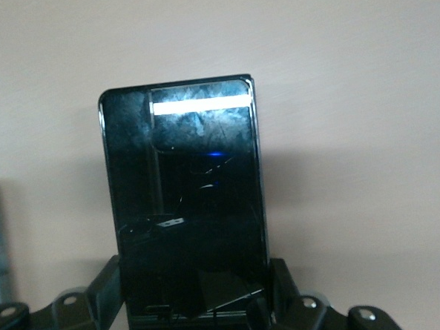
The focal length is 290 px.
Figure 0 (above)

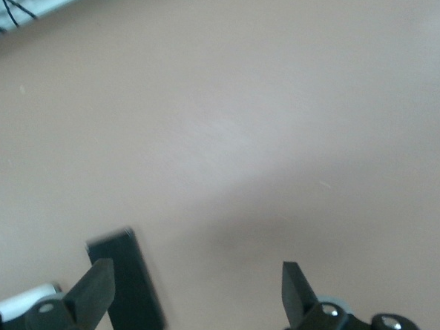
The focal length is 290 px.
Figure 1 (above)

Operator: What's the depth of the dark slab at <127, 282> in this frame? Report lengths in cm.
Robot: 41.4 centimeters
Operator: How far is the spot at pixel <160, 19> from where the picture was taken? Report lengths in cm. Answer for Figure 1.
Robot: 41.5 centimeters
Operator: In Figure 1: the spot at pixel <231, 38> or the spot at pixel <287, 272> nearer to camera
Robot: the spot at pixel <287, 272>
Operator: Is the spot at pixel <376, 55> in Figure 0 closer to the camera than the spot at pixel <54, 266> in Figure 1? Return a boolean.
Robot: true
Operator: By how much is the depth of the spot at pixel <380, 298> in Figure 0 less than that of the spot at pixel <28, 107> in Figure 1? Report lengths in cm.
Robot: 27.7 centimeters
